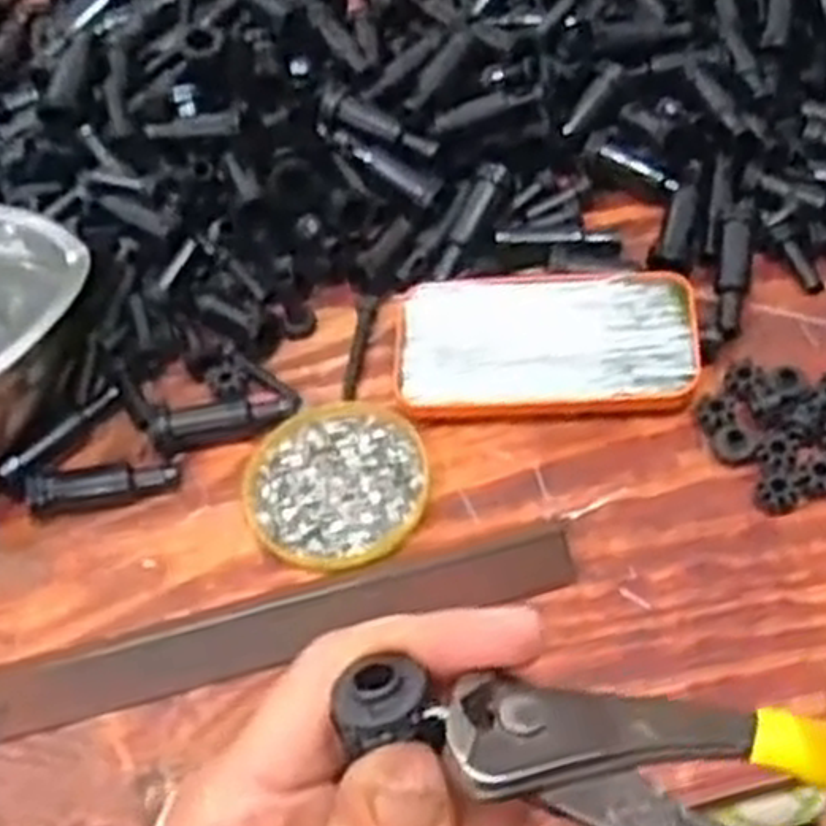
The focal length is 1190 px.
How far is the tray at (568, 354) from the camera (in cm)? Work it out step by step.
Opposite edges: (398, 352), (699, 339)
True span ~ 14.6 cm
Span in the image = sqrt((699 - 398)**2 + (352 - 339)**2) = 301 px
Distance = focal length * true span / span in the image = 1190 * 14.6 / 301 = 57.7 cm
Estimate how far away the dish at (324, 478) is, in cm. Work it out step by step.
Opposite edges: (241, 488), (431, 488)
True span ~ 8.8 cm
Span in the image = 431 - 241 = 190 px
Distance = focal length * true span / span in the image = 1190 * 8.8 / 190 = 55.1 cm
